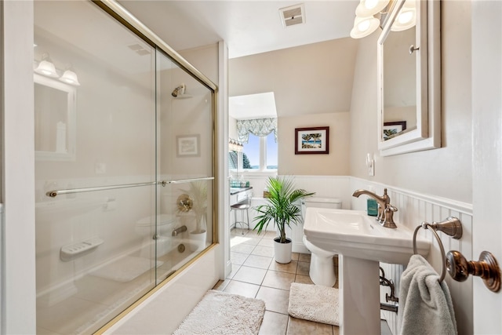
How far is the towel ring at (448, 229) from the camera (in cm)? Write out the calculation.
Opposite edges: (439, 221), (440, 282)
True size ≈ 20.4 cm
Size in pixels = √((440 - 439)² + (282 - 221)²) = 61 px
Focal length ≈ 200 px
Depth = focal length · true size / size in pixels = 200 · 20.4 / 61 = 66.9 cm
